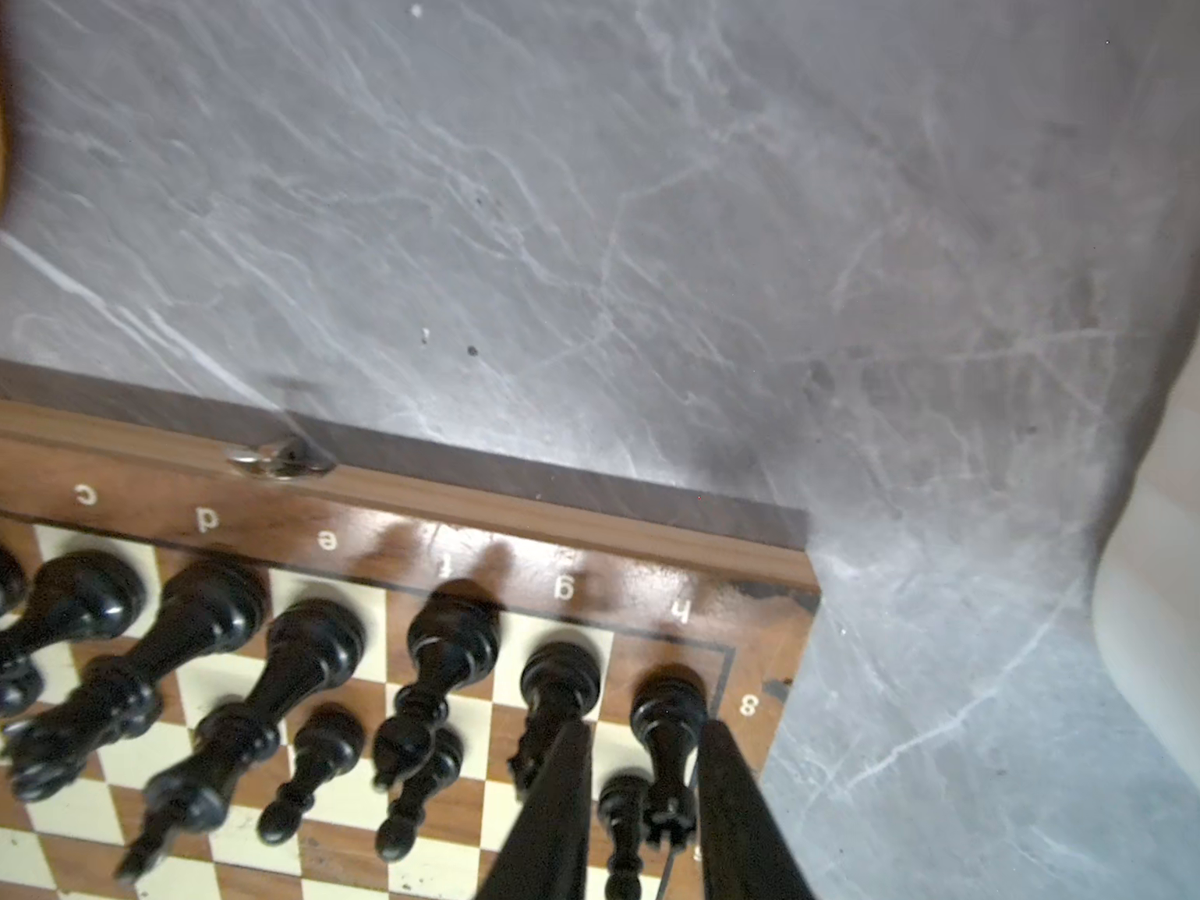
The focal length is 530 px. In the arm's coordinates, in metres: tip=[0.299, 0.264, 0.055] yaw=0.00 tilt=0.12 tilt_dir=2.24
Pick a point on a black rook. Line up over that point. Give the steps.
Black rook: at (669, 707)
Where the gripper would land: (646, 647)
Gap right in the picture ≈ 0.006 m
Gap up in the picture ≈ -0.010 m
Picture right, in the arm's axes = (cos(yaw), sin(yaw)) = (cos(0.00), sin(0.00)) = (1.000, 0.000)
Picture up, in the arm's axes = (-sin(yaw), cos(yaw)) = (0.000, 1.000)
Move = gap right × picture right + gap up × picture up = 0.006 × (1.000, 0.000) + (-0.010) × (0.000, 1.000) = (0.006, -0.010) m
Goal = tip + move = (0.299, 0.264) + (0.006, -0.010) = (0.305, 0.254) m
Length of the move = √(0.006² + (-0.010)²) = 0.012 m
Lined up before the move (within 0.02 m)? 0.012 < 0.02, so yes
